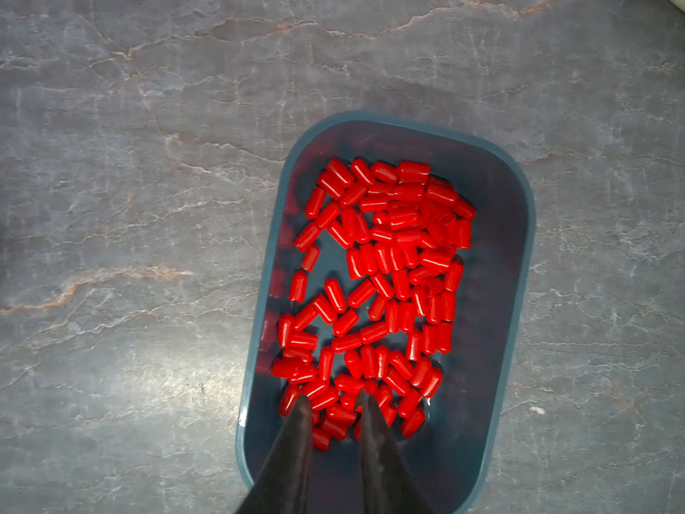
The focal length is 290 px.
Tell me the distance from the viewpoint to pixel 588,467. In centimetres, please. roughly 28.0cm
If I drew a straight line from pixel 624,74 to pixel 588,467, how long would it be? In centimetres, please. roughly 33.5cm
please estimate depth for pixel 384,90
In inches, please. roughly 9.4in
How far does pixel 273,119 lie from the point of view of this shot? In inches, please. roughly 9.1in
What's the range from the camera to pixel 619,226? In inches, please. roughly 10.6in
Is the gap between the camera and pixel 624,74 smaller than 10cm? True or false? false
